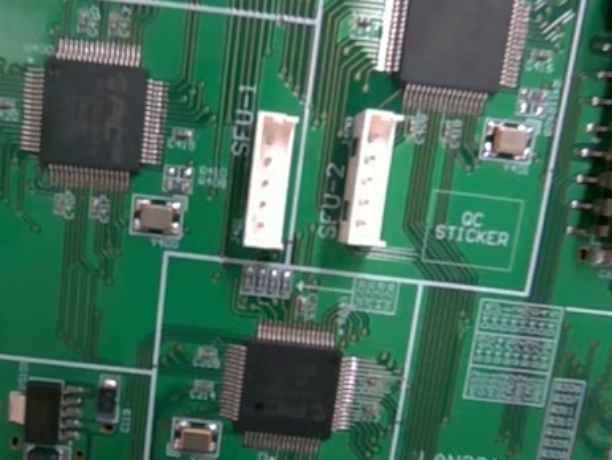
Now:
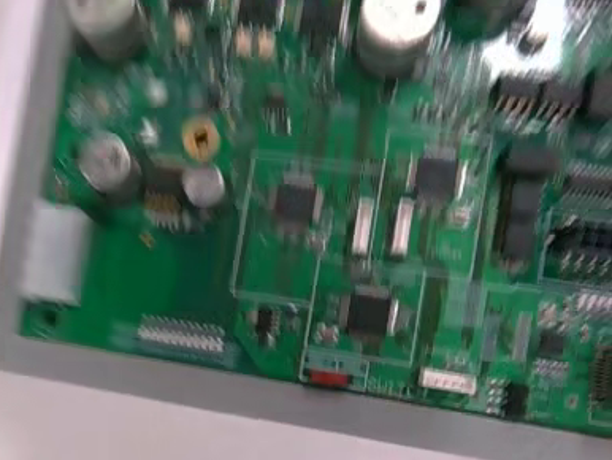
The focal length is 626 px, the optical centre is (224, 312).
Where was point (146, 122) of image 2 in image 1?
out of view
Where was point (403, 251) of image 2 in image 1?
[371, 232]
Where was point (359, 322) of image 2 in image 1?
[267, 410]
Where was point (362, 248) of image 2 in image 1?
[270, 227]
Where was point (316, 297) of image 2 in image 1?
[163, 353]
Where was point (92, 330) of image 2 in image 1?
out of view
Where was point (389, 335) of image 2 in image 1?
[337, 432]
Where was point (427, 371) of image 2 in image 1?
out of view
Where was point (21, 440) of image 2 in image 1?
out of view
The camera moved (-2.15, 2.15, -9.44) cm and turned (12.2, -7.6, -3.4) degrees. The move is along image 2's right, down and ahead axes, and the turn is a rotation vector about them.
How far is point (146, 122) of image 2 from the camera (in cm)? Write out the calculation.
Same point in image 1: out of view, so can't triangulate
Estimated depth ~ 15.9 cm
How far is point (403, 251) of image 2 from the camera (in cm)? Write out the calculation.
Same point in image 1: (371, 232)
Lens distortion: small
Corrected for the turn = (371, 232) rotated by (-12.2, 7.6, 3.4) degrees = (462, 377)
Disparity in y = 377 - 251 = 126 px
Pixels from centre = 377 - 312 = 65 px
Depth = (focal length * move down - pixels from centre * move ahead) / disparity = (626 * 2.15 - 65 * (-9.44)) / 126 = (1345.9 - (-613.6)) / 126 = 1959.5 / 126 = 15.6 cm
